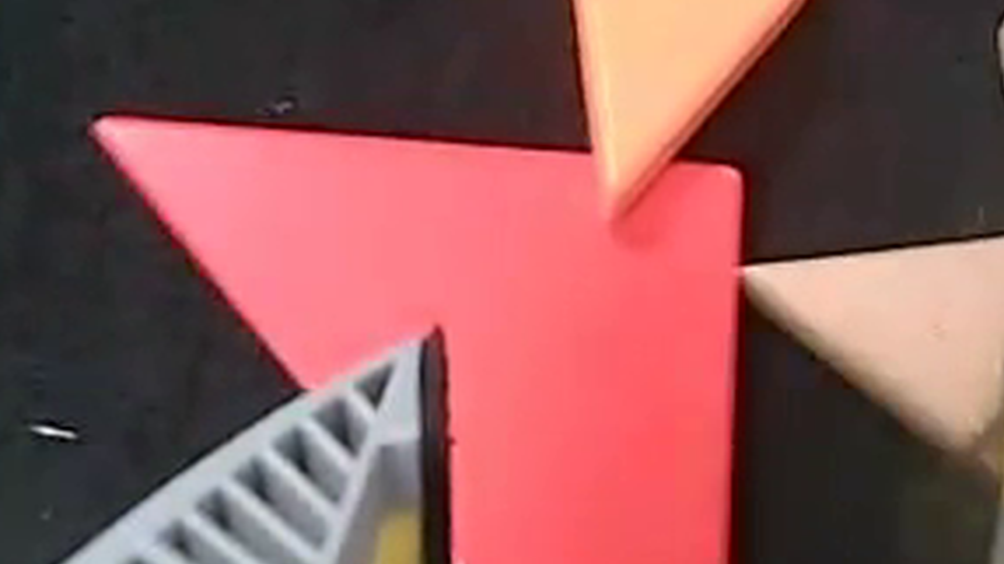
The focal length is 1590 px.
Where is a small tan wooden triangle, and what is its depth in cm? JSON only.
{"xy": [918, 324], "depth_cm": 16.8}
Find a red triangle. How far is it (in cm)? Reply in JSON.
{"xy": [589, 324], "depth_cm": 16.7}
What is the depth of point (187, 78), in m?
0.177
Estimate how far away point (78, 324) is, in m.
0.168
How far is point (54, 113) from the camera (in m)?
0.176
